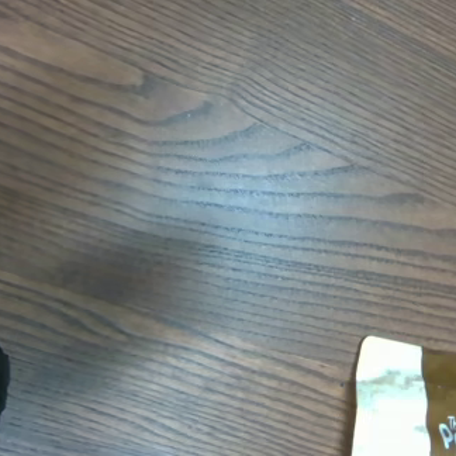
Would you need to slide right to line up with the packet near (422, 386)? yes
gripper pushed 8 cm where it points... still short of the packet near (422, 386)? yes
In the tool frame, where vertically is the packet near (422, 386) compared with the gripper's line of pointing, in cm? 15.3 cm down
